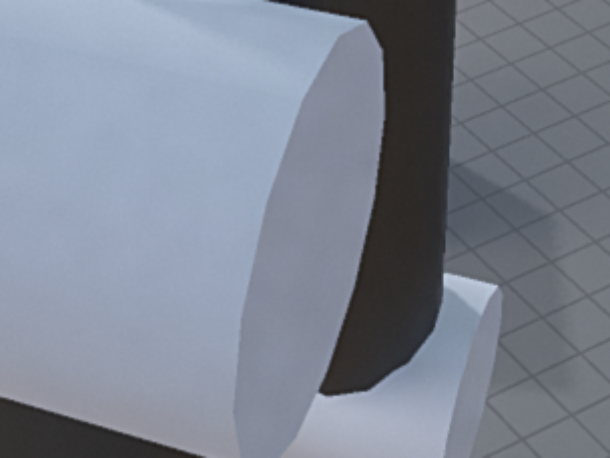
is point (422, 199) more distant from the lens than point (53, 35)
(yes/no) Yes
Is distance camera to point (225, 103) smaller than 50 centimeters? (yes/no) Yes
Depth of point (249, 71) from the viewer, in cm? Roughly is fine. 35
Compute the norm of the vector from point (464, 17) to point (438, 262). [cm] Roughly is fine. 56
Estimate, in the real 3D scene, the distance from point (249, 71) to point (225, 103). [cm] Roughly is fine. 1
